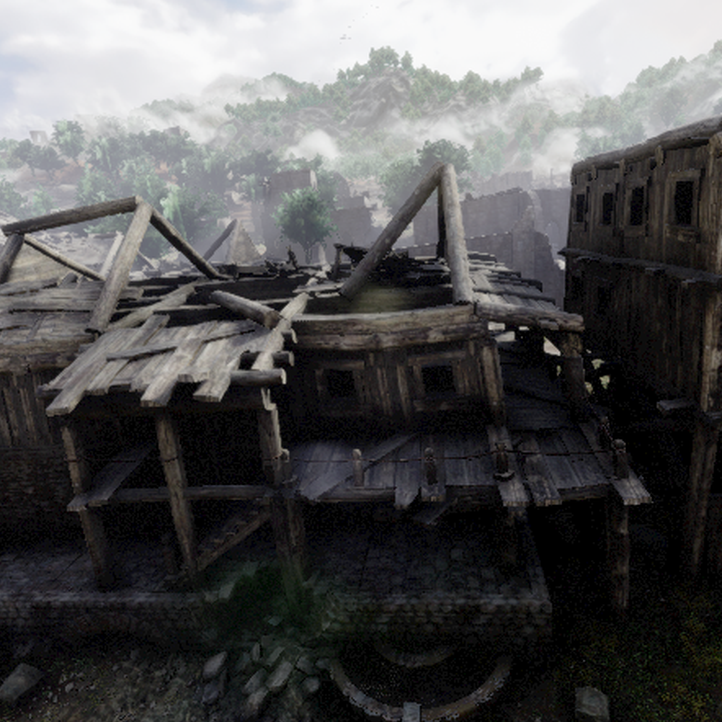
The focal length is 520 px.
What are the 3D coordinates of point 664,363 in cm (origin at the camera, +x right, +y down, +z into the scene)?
(733, 8, 1272)

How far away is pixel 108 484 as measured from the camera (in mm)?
11882

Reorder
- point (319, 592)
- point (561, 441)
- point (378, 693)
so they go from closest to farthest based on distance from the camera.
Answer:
point (378, 693) → point (319, 592) → point (561, 441)

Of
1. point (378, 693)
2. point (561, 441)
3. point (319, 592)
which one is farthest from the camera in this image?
point (561, 441)

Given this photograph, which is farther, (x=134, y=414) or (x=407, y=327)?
(x=407, y=327)

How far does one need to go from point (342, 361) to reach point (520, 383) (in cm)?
567

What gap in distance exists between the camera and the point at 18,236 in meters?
17.2

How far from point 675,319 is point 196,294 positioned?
1513cm

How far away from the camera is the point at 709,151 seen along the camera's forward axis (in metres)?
10.2

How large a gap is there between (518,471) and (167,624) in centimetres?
870

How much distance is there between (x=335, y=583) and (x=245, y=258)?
31333 millimetres

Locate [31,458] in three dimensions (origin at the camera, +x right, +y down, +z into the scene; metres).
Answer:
(-9.05, 2.69, 14.22)

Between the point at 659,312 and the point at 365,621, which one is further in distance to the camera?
the point at 659,312

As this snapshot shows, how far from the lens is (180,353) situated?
11277 mm

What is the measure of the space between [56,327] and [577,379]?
13.1 meters

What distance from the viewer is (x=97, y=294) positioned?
566 inches

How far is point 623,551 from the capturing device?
35.0 ft

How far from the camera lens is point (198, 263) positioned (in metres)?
19.7

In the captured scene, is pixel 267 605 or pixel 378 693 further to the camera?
pixel 267 605

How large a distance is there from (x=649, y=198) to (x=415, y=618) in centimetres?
1131

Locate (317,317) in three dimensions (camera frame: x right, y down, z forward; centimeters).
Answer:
(-104, -102, 1257)

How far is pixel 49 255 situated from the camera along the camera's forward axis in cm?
1848

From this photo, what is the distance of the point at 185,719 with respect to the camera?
10664 millimetres
